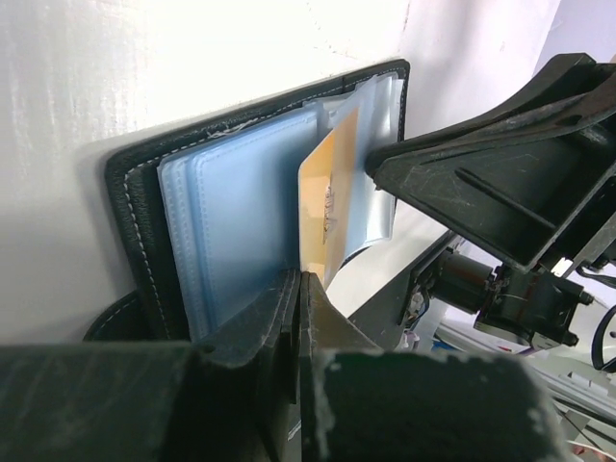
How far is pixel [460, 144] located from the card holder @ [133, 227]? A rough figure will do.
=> 133 mm
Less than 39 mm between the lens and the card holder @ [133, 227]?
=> no
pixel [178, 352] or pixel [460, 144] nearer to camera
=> pixel [178, 352]
